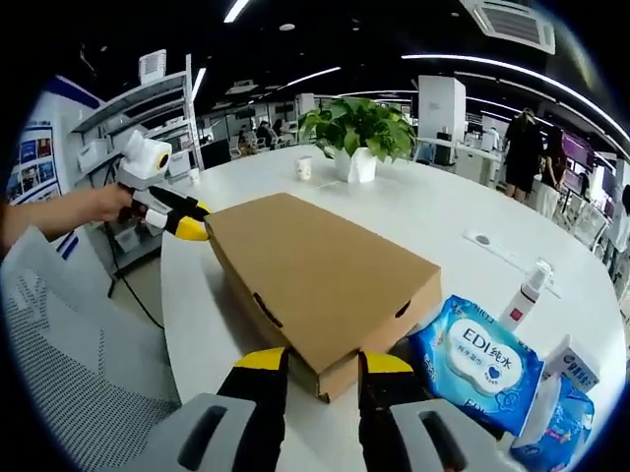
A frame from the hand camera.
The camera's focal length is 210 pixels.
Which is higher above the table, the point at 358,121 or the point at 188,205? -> The point at 358,121 is higher.
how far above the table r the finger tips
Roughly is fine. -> The tips are 10 cm up.
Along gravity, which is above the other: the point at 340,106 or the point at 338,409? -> The point at 340,106 is higher.
